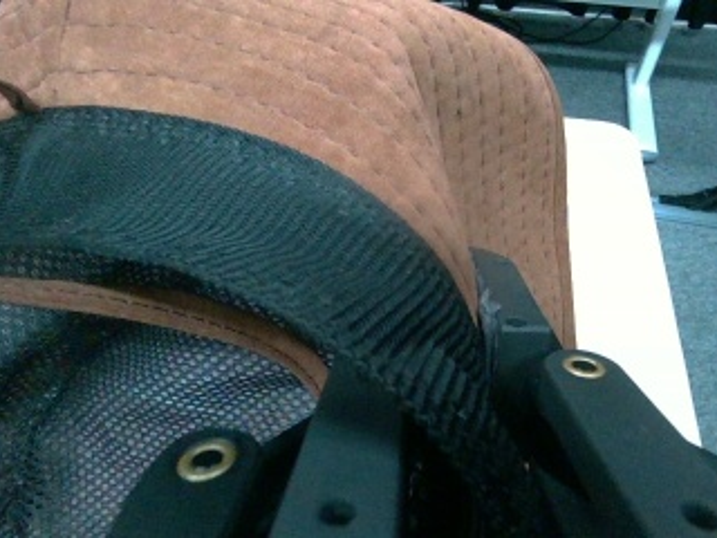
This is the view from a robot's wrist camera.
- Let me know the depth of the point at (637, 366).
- around 25.3 centimeters
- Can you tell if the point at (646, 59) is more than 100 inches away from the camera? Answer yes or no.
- no
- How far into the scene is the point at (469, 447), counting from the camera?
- around 6.1 centimeters
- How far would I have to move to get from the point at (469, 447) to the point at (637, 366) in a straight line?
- around 23.9 centimeters
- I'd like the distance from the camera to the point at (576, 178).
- around 35.5 centimeters
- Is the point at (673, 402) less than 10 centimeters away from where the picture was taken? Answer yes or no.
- no
